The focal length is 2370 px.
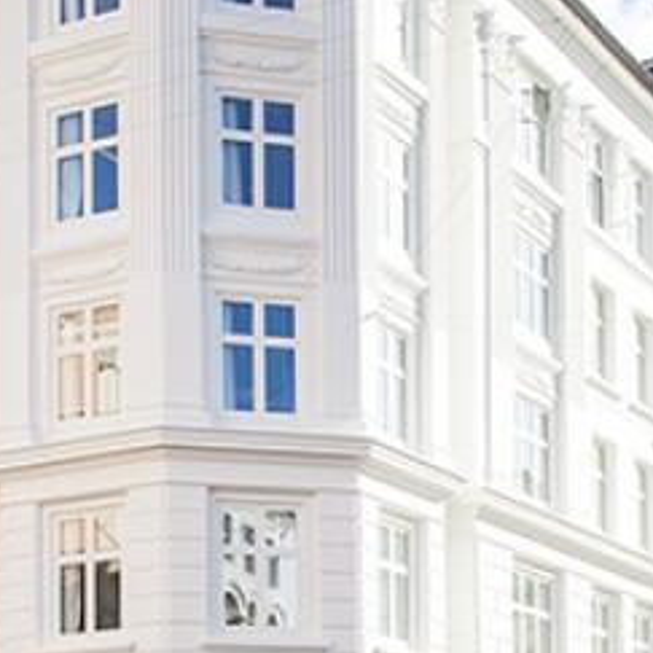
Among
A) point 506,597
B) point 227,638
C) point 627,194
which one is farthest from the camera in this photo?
point 627,194

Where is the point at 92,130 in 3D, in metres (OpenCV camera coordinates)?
(-3.38, -2.83, 34.52)

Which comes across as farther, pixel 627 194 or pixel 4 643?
pixel 627 194

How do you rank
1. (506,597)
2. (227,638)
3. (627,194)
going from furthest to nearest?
1. (627,194)
2. (506,597)
3. (227,638)

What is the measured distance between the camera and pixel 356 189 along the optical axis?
3428 cm

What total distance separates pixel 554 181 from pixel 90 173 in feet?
37.6

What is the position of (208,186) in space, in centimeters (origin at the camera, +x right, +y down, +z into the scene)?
(-166, -197, 3356)

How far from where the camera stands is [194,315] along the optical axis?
3297 cm

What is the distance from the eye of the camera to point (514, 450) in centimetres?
4000

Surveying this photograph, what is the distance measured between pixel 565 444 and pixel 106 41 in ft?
40.8

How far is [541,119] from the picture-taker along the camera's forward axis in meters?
43.2

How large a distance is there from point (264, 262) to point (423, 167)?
14.5 feet

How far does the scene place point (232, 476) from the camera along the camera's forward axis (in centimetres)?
3269

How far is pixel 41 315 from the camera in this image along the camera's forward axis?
113ft

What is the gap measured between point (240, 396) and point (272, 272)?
1.82 meters

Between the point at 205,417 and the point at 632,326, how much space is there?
16.6m

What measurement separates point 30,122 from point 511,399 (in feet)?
31.9

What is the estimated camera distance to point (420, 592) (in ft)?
117

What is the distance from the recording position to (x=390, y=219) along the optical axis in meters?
36.0

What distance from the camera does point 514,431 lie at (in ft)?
132

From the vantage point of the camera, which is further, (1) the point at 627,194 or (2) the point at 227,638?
(1) the point at 627,194

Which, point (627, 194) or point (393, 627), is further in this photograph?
point (627, 194)

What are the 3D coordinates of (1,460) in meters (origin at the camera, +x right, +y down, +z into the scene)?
(-4.64, 1.92, 33.95)
